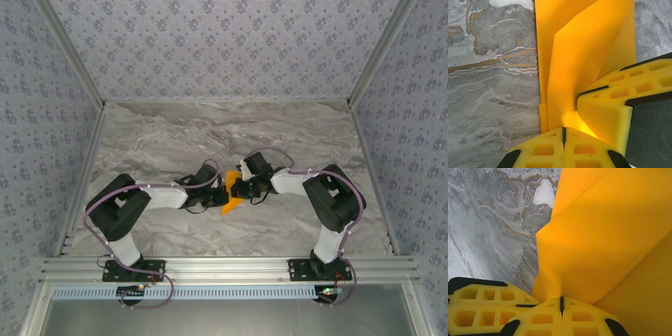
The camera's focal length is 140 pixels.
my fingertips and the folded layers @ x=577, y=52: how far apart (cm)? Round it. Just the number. 6
